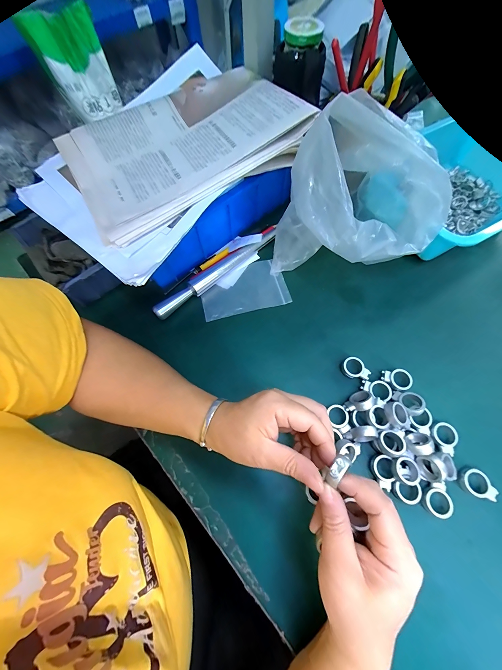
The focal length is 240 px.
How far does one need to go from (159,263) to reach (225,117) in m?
0.216

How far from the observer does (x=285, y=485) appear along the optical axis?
0.256 meters

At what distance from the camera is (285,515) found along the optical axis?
24.9cm

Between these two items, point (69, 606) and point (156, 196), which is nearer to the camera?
point (69, 606)

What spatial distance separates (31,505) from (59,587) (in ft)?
0.175

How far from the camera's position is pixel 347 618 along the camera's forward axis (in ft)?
0.541

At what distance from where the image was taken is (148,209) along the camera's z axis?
10.75 inches

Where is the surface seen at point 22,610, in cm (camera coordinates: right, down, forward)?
(-12.4, 14.9, 13.0)

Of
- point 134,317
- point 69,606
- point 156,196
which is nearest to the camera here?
point 69,606

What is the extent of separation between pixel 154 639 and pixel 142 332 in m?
0.296

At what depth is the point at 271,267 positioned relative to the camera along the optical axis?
36.1 centimetres

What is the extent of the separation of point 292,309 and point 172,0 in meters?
1.541

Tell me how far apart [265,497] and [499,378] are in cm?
33.0

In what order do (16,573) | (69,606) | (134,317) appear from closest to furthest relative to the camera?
(16,573)
(69,606)
(134,317)

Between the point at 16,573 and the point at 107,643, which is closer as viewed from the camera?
the point at 16,573

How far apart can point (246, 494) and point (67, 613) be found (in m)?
0.153

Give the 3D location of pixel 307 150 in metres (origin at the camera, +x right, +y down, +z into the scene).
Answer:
(0.054, -0.178, 0.233)

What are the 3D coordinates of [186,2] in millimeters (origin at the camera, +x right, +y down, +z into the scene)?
(-273, -1397, 1014)

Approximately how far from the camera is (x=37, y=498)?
0.499ft

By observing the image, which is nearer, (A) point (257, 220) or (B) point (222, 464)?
(B) point (222, 464)

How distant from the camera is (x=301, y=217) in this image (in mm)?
271

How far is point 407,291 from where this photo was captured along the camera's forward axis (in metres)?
0.346

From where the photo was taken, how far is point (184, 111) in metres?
0.335
